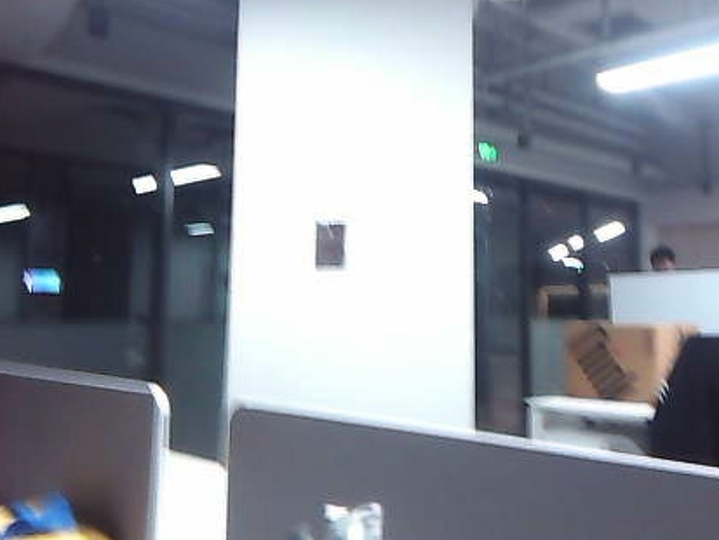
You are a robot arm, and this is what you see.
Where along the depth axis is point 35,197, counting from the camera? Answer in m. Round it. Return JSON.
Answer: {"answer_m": 4.0}
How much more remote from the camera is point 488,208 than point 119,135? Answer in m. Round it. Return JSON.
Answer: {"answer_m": 1.2}
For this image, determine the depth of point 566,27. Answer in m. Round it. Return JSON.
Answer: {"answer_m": 4.2}
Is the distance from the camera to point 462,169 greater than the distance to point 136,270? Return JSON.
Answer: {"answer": false}
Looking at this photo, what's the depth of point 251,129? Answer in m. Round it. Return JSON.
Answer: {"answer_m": 3.0}
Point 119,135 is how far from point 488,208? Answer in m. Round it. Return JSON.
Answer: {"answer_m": 2.5}
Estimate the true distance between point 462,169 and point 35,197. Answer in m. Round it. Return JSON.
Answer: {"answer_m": 2.3}
